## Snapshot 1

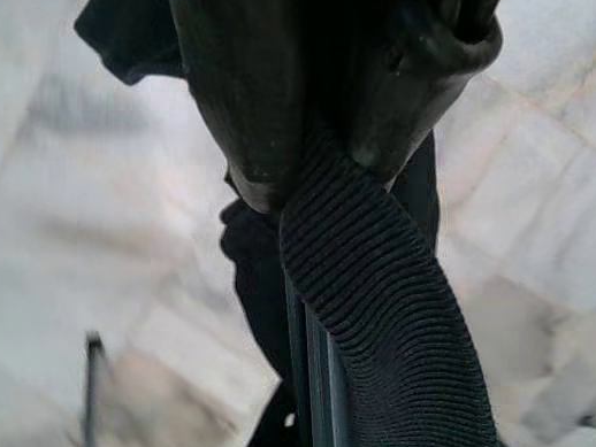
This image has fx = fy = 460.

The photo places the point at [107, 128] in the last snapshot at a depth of 0.743 meters.
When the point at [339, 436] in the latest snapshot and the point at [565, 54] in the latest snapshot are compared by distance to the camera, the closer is the point at [339, 436] in the latest snapshot.
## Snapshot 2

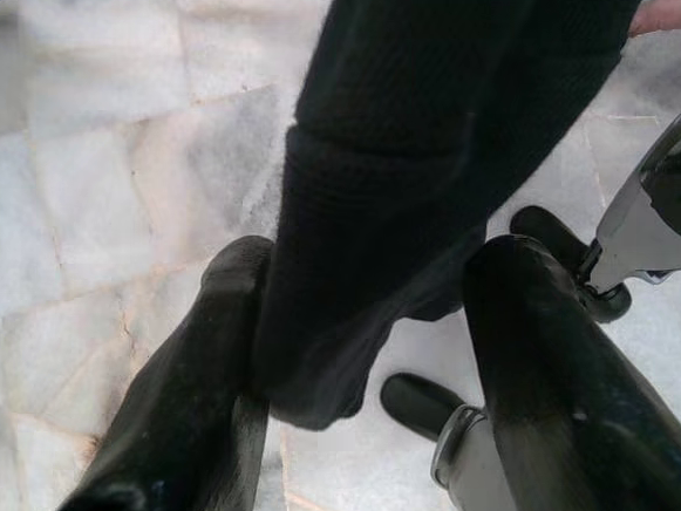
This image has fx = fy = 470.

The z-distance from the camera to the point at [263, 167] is 0.728 meters.
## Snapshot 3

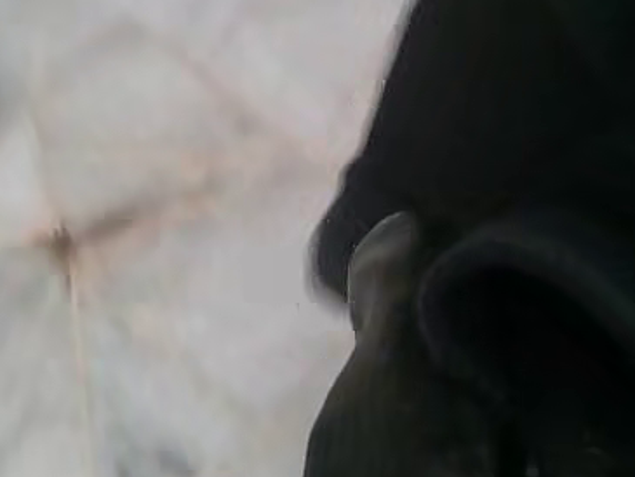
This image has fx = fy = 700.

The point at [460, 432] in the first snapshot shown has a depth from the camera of 0.081 meters.
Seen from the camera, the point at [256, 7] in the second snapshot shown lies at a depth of 0.775 meters.
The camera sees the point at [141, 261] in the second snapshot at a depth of 0.715 meters.
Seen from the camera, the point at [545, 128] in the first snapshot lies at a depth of 0.816 meters.
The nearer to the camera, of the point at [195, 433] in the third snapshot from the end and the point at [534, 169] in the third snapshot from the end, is the point at [534, 169] in the third snapshot from the end.
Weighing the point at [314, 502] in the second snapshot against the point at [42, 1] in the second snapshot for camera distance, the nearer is the point at [314, 502] in the second snapshot.
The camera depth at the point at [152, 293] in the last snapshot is 0.722 meters.
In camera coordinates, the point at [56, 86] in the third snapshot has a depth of 0.787 meters.
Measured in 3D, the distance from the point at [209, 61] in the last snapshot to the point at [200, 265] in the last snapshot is 0.220 meters.
